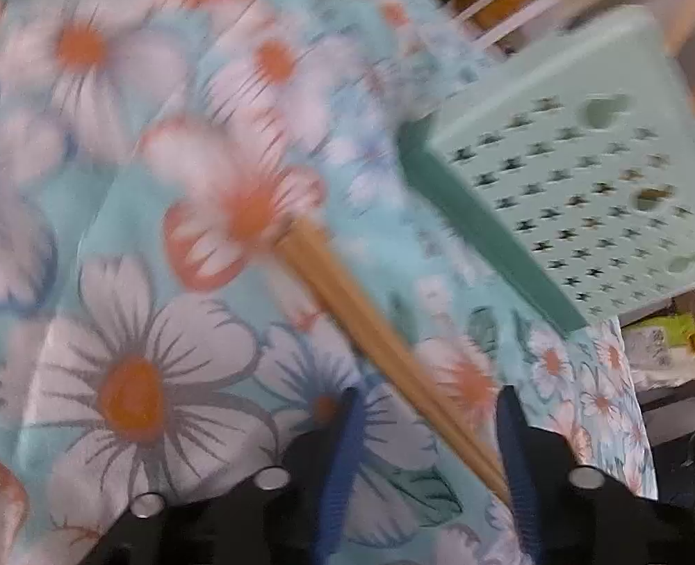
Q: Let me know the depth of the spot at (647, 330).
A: 129.7 cm.
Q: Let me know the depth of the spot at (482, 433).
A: 15.3 cm.
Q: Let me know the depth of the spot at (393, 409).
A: 13.1 cm.
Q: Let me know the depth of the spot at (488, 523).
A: 13.2 cm.
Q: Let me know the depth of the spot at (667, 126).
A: 14.4 cm.
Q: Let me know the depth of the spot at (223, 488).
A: 8.6 cm.
